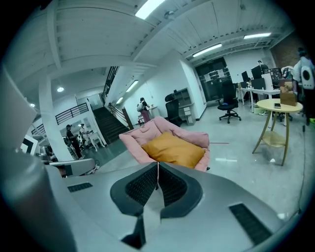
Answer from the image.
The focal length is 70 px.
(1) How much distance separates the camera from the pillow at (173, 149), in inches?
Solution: 24.0in
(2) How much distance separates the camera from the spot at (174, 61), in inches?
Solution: 86.9in
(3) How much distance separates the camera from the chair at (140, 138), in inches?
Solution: 31.1in
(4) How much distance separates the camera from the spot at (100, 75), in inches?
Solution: 182.0in
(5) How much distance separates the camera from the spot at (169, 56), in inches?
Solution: 86.9in
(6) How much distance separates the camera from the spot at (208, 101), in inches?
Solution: 160.3in
